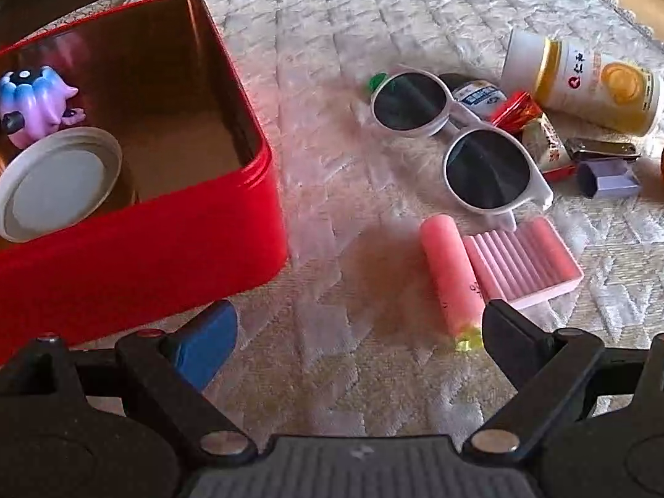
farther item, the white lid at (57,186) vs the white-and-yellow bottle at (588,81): white-and-yellow bottle
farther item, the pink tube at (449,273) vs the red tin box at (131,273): pink tube
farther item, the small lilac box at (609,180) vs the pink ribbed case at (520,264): small lilac box
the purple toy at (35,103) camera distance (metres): 0.207
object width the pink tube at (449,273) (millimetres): 17
